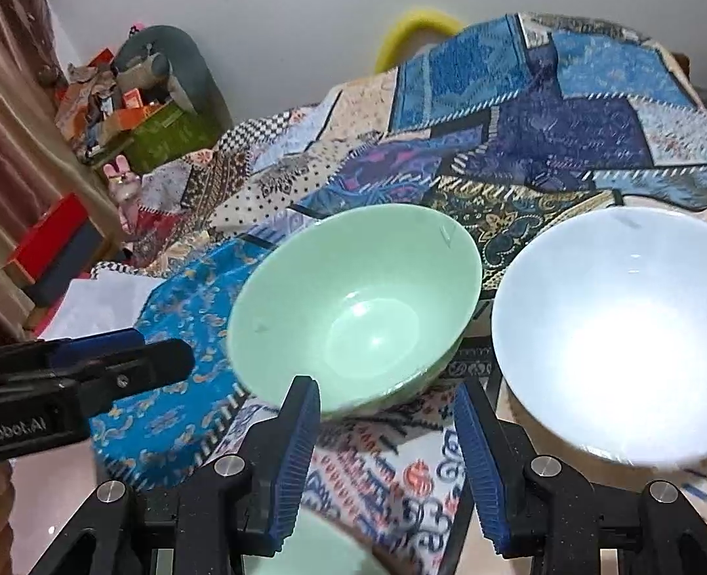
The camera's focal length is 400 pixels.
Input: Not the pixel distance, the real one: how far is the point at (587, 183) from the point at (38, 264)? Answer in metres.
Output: 1.169
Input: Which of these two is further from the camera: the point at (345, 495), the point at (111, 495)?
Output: point at (345, 495)
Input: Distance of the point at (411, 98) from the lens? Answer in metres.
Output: 0.655
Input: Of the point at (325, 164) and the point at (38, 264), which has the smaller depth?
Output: point at (325, 164)
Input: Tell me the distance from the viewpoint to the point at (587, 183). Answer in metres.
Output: 0.322
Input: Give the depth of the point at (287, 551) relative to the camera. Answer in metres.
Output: 0.153
